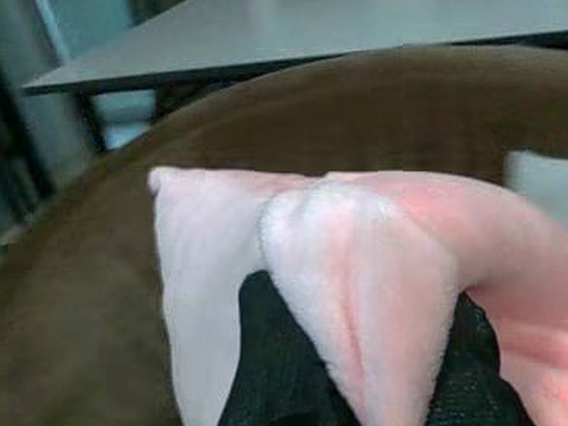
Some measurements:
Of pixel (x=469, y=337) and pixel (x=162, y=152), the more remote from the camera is pixel (x=162, y=152).
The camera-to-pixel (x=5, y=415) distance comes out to 60.7 centimetres.
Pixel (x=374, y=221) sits 6.8 centimetres from the camera.
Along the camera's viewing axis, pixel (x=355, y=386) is 5.9 centimetres out.
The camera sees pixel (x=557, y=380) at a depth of 9.8 centimetres.
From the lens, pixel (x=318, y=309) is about 6.3 centimetres away.
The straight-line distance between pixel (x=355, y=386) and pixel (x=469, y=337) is 1.8 centimetres.
